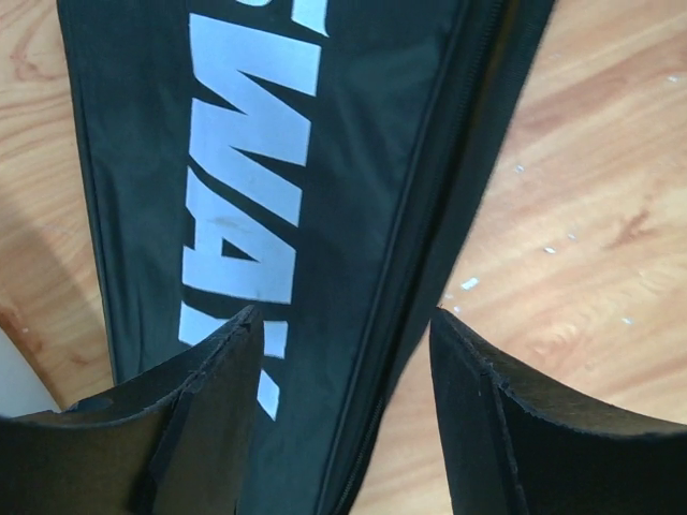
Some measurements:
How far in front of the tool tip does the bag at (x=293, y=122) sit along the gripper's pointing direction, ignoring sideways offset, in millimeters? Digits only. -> 70
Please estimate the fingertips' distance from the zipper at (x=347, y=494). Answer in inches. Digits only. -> 4.8
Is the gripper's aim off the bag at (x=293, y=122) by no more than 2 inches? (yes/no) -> Yes.
